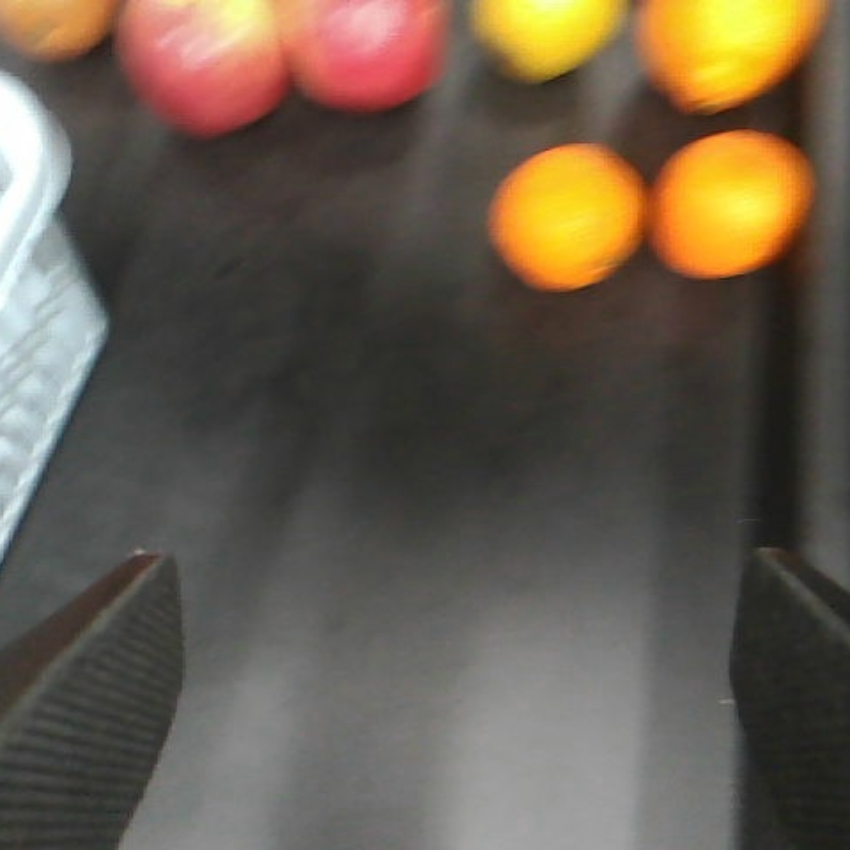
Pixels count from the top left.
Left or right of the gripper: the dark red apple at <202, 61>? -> Left.
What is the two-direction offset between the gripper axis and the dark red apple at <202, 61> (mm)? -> Left: 137 millimetres; up: 67 millimetres.
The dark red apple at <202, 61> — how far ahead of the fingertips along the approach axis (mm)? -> 417 millimetres.
